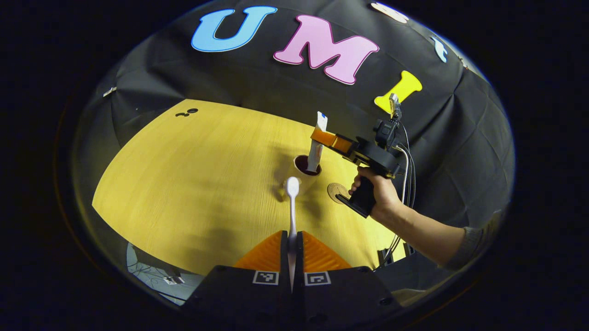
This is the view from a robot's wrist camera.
Operator: Estimate how far the surface at (186, 106) lies from the surface at (412, 215) in the physical scene.
Robot: Around 35.1 in, point to point.
Operator: Estimate the distance from the camera to the round brown coaster seen at (337, 191).
Robot: Roughly 19.0 in from the viewpoint.
Operator: Depth-wise, how much farther is the surface at (277, 77) than the yellow desktop seen at (193, 184)?
Robot: By about 7.3 in.
Operator: distance camera the surface at (287, 150)
Robot: Estimated at 21.2 in.
Operator: Please tell me the depth of the surface at (412, 215) as seen from the camera.
Robot: About 6.7 in from the camera.
Operator: Is it the case that the surface at (186, 106) lies farther from the camera than the surface at (264, 194)?
Robot: Yep.
Operator: how far away is the surface at (283, 168) from the camera in this shot
Robot: Looks like 18.2 in.
Operator: distance from camera to the surface at (233, 156)?
Robot: I'd say 16.5 in.
